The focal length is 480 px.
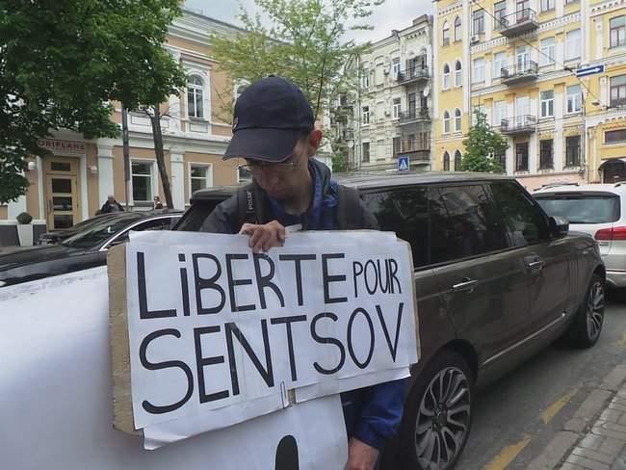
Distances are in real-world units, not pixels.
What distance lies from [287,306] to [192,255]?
12.3 inches

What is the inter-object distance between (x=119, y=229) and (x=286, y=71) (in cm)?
1218

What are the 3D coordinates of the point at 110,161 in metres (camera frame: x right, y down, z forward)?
(-8.21, -2.98, 19.47)

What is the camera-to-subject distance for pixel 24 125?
10.8 metres

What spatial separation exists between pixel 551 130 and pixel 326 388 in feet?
130

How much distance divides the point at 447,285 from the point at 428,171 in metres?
0.97

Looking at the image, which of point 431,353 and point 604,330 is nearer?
point 431,353

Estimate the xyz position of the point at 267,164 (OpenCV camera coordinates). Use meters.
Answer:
(-0.14, -0.21, 1.43)

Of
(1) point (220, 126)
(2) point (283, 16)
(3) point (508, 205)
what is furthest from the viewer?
(1) point (220, 126)

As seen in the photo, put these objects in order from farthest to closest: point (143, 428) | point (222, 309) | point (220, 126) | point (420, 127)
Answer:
1. point (420, 127)
2. point (220, 126)
3. point (222, 309)
4. point (143, 428)

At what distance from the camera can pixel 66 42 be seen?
885cm

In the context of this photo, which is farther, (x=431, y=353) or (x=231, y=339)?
(x=431, y=353)

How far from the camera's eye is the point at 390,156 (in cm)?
4781

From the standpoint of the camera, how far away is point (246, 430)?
4.14ft

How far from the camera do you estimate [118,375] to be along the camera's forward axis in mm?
1054

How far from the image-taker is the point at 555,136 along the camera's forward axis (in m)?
35.7

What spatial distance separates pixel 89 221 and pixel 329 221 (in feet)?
24.4

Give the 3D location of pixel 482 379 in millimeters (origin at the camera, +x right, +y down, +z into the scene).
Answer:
(1106, 948, 3145)

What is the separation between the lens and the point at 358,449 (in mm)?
1476

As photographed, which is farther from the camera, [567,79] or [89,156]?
[567,79]

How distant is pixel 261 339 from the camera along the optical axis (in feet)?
4.27

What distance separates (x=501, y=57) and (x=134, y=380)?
4404 centimetres

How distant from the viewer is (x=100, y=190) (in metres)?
19.2
